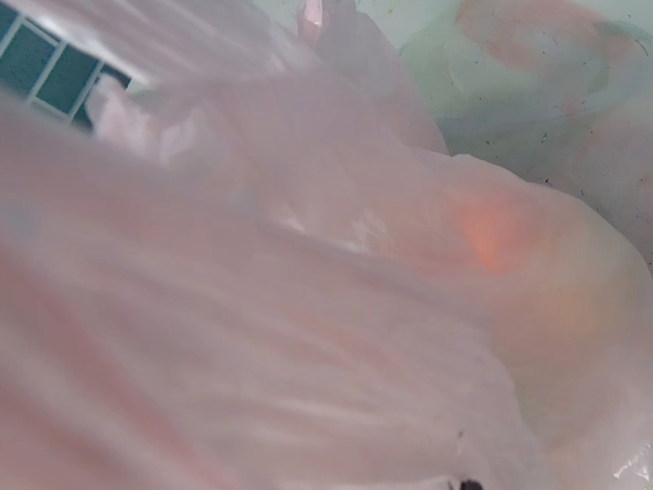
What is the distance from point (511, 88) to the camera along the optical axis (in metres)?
0.360

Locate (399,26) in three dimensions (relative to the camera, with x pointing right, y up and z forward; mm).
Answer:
(77, 204, 443)

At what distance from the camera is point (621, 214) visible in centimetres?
28.5

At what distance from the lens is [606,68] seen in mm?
321

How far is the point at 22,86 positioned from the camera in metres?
0.600

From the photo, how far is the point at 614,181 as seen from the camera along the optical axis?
29.3 cm

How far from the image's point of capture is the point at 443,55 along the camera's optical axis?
407 millimetres

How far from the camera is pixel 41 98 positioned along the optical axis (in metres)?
0.617

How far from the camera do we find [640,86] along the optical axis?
30.2 centimetres

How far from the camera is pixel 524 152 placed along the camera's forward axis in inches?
13.28
